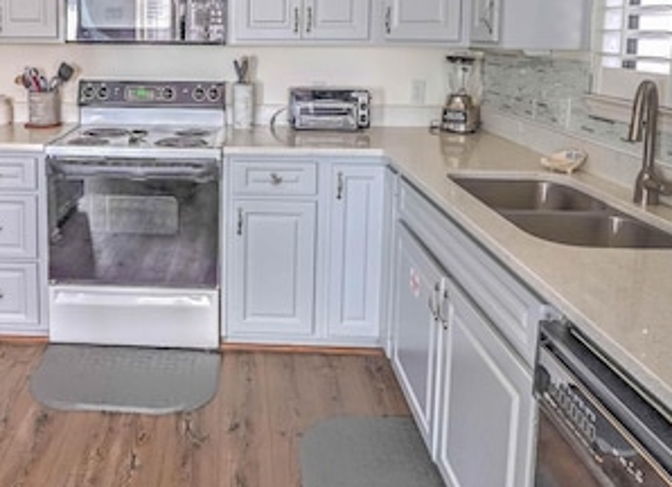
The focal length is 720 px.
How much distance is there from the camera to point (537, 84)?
9.61 ft

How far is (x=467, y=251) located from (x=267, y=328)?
1514 mm

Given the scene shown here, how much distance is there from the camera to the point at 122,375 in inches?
117

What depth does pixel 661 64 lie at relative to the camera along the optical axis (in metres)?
2.14

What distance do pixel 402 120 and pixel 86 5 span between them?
1.62 metres

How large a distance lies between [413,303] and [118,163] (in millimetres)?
1354

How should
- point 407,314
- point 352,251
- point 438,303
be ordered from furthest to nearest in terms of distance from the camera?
1. point 352,251
2. point 407,314
3. point 438,303

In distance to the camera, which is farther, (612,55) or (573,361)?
(612,55)

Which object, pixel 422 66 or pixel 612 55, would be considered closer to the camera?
pixel 612 55

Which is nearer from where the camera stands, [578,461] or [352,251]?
[578,461]

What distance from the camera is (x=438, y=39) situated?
3.08m

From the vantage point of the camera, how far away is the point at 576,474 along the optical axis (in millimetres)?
1300

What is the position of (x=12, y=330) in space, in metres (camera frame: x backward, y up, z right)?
(-3.22, -0.38, -1.44)

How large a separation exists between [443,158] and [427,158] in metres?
0.06

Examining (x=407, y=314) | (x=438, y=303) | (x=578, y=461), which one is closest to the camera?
(x=578, y=461)

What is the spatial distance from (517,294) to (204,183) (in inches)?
68.4

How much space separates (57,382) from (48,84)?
144cm

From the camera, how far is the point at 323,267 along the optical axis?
3.16 metres

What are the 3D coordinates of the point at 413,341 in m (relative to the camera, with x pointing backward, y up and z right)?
(-2.55, -0.32, 0.26)

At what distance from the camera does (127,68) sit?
3.50m

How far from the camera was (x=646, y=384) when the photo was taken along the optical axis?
108 centimetres

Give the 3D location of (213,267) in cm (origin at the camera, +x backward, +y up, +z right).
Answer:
(-312, -9, -53)

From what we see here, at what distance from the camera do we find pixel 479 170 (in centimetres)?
251
